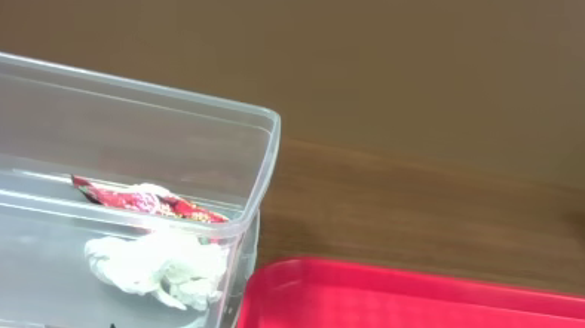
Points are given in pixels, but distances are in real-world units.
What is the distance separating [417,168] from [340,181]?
126 mm

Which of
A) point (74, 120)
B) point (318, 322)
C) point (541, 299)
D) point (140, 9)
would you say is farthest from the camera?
point (140, 9)

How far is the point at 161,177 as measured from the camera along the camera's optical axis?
1.431 feet

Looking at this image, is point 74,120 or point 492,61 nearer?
point 74,120

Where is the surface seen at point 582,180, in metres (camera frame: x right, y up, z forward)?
(0.411, -0.021, 0.632)

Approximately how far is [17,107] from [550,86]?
567mm

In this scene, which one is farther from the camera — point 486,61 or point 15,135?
point 486,61

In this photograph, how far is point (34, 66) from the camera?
0.405m

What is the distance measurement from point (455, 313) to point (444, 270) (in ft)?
0.197

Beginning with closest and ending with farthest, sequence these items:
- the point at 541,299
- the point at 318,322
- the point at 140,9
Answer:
the point at 318,322, the point at 541,299, the point at 140,9

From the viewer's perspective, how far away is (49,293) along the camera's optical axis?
0.313 metres

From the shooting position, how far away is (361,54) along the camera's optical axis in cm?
57.4

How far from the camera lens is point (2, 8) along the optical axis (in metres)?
0.571

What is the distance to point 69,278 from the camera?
0.303 m

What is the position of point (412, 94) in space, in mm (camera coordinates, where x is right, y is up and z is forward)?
(149, 86, 592)

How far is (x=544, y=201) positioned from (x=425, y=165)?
161mm

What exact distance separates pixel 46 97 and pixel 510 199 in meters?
0.499

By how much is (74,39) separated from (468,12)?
17.43 inches

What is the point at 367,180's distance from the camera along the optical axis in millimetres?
555

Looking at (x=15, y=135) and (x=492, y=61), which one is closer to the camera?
(x=15, y=135)

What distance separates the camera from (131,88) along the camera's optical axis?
40.1 cm

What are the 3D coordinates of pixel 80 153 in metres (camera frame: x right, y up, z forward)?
(-0.175, 0.007, 0.435)

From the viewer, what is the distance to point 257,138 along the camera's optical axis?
0.401 meters
